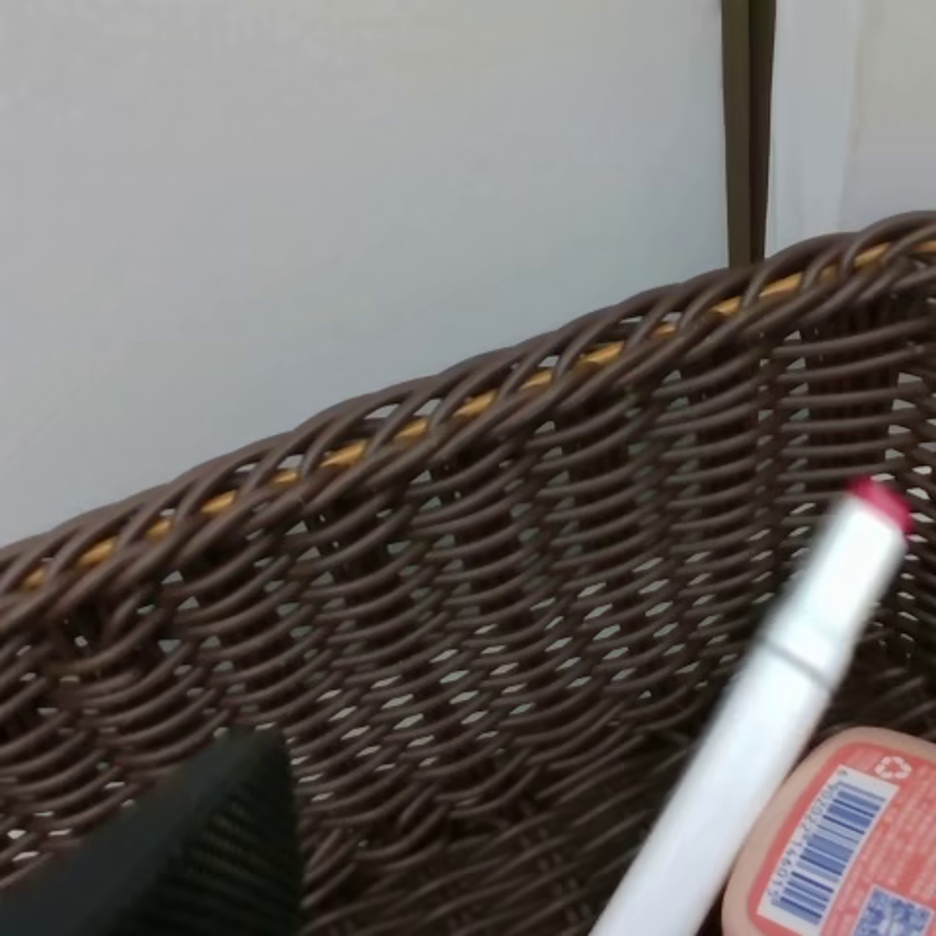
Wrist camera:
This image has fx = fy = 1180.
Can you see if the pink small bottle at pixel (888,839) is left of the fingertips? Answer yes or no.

no

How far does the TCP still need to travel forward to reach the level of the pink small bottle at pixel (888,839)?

around 2.2in

